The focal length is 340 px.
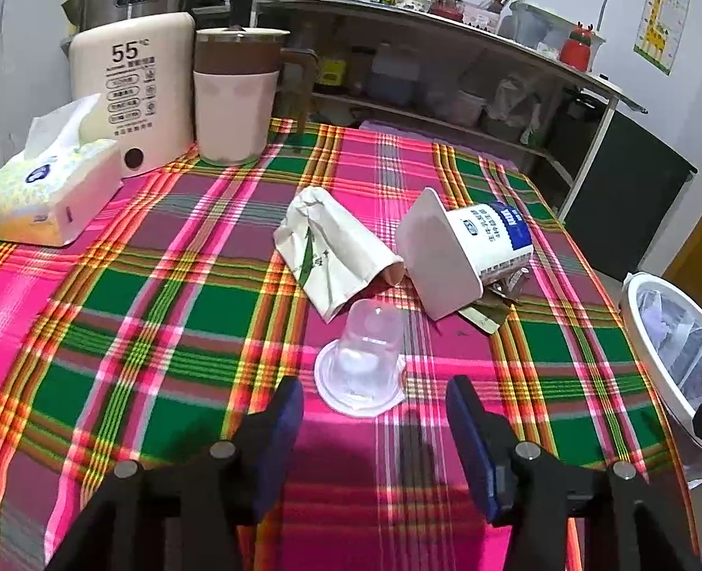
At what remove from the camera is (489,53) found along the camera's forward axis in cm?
95.5

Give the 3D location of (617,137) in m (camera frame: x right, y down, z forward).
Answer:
(0.982, -0.567, 0.908)

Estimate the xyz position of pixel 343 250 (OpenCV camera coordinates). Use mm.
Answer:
(-4, -19, 191)

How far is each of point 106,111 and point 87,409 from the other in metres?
0.257

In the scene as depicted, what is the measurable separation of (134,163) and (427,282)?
29.3 centimetres

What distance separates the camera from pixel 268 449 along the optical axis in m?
0.078

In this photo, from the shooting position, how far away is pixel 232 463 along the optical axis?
0.071 metres

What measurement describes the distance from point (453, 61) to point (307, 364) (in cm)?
122.8

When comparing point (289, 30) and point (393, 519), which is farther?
point (289, 30)

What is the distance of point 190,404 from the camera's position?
0.462 ft

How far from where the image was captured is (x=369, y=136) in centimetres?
39.8

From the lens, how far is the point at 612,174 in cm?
99.8

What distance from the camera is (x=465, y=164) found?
1.307 feet

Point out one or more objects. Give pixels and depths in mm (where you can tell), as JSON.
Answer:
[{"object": "tipped white yogurt tub", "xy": [462, 251], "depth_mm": 158}, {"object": "plaid tablecloth", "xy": [155, 312], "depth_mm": 173}, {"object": "clear plastic jelly cup", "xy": [363, 360]}, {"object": "crumpled paper bag", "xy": [333, 251], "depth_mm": 196}, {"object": "tissue box", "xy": [48, 189]}, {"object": "pink jug", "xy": [236, 94], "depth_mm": 261}]

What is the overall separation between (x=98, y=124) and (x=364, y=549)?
1.207 ft

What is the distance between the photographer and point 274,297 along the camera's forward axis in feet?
0.649

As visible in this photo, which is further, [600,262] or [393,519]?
[600,262]

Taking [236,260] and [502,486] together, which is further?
[236,260]
